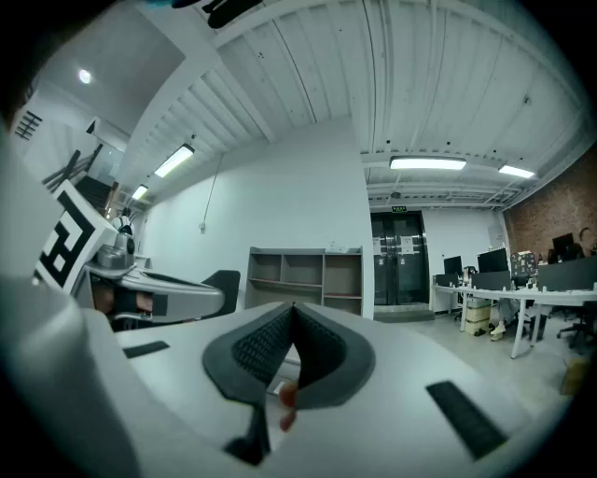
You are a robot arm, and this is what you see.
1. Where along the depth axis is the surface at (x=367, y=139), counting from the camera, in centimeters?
163.2 cm.
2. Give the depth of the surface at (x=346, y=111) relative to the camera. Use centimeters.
128.3 cm.
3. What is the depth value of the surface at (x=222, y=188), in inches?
69.0 in.
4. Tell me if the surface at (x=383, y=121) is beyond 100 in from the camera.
No.
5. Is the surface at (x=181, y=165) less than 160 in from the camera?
Yes.
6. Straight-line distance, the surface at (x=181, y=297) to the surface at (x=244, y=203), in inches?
61.0 in.
